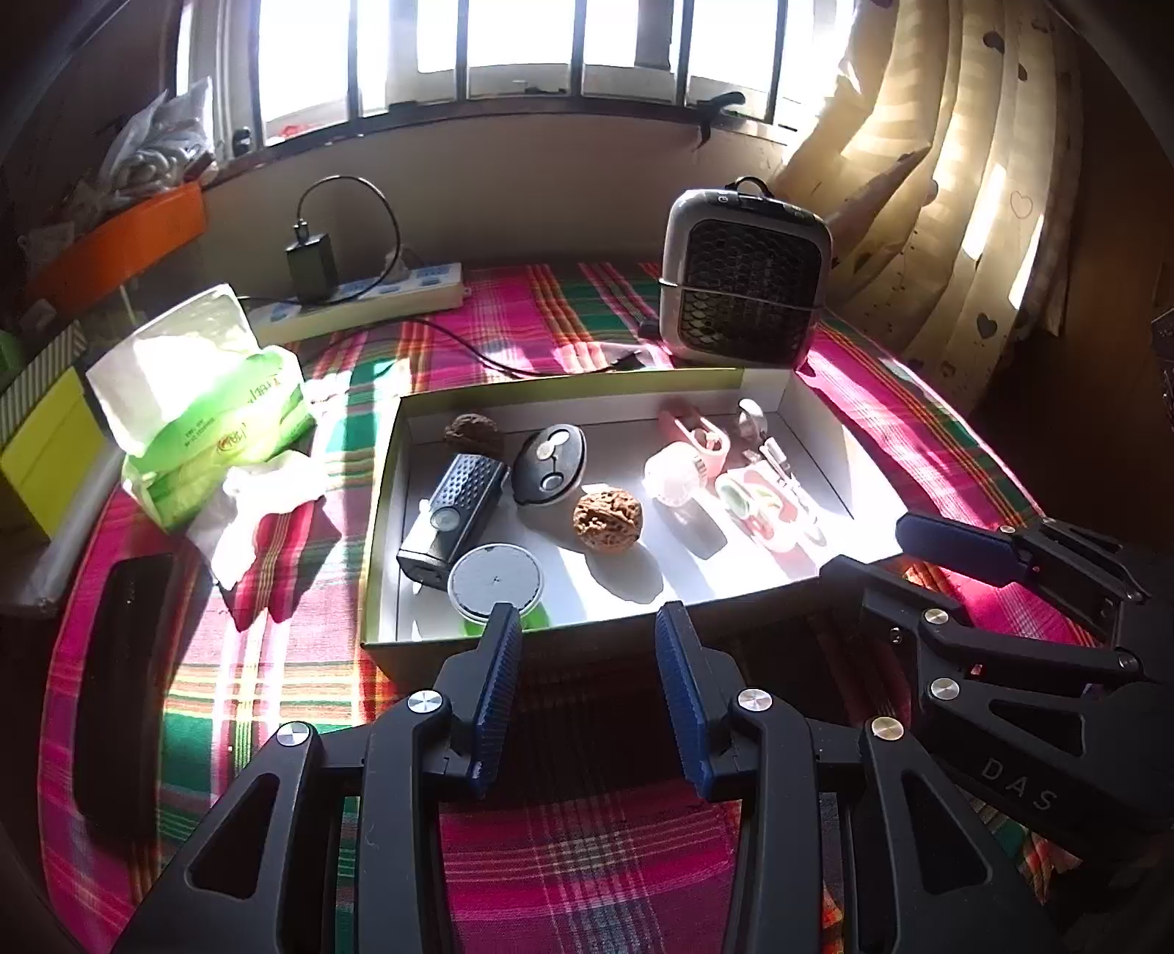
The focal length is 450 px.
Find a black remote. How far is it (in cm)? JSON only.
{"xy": [456, 516], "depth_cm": 18.5}
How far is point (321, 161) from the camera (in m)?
0.371
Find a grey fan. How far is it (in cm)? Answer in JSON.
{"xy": [746, 282], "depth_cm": 26.6}
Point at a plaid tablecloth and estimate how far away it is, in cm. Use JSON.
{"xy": [587, 867], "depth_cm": 11.4}
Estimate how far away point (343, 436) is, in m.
0.256
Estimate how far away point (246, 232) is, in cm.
39.4
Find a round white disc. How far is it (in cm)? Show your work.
Position in the image: (495, 585)
Edge pixels: (447, 594), (541, 570)
Size in pixels = √((541 − 447)² + (594 − 570)²) = 97 px
True size ≈ 3.4 cm
Distance = focal length × true size / size in pixels = 450 × 3.4 / 97 = 15.8 cm
